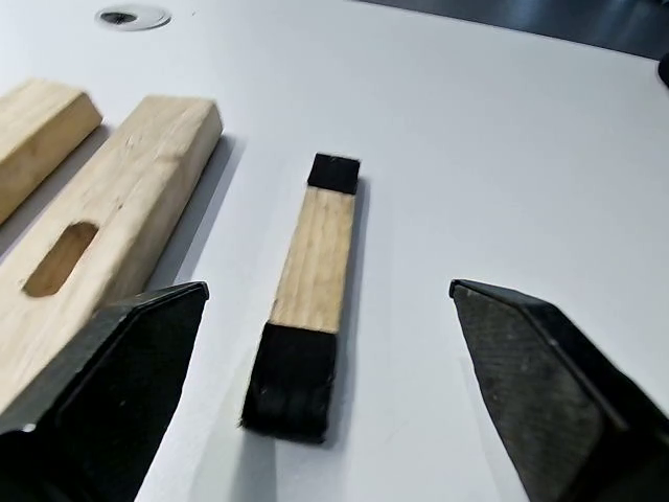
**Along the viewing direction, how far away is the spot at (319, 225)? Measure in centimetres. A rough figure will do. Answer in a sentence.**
The spot at (319, 225) is at a depth of 14 centimetres.

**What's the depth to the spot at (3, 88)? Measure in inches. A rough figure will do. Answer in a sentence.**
The estimated depth of the spot at (3, 88) from the camera is 7 inches.

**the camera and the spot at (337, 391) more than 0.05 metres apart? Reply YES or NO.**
YES

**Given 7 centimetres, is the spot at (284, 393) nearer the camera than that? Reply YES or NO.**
NO

